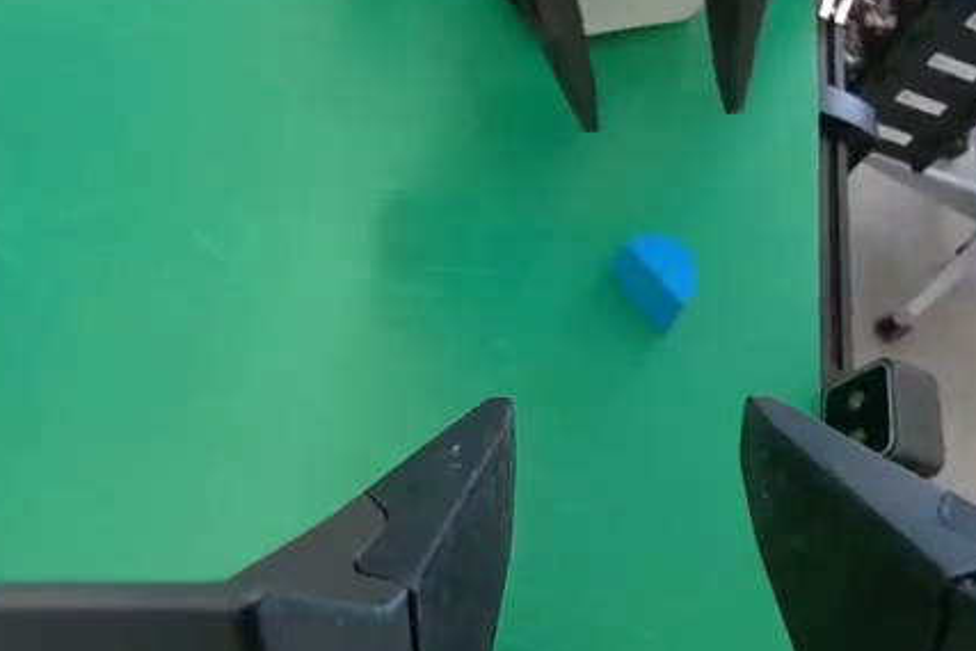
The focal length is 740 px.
Checking: how far is the blue block from my camera right now? Reply in plain English.
Answer: I'd say 321 millimeters.
Left or right of the gripper: the blue block? Reply in plain English.
Answer: Right, judging by the image.
